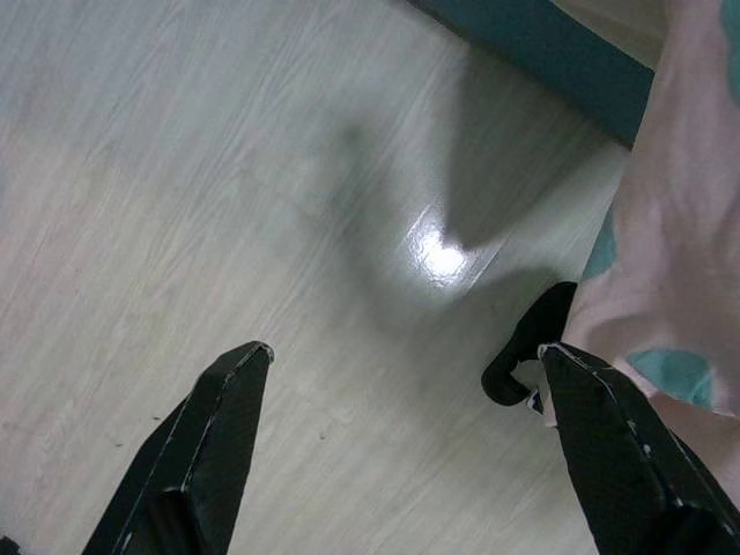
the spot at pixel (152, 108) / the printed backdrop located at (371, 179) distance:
Printed backdrop not found.
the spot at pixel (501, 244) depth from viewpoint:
22.1 inches.
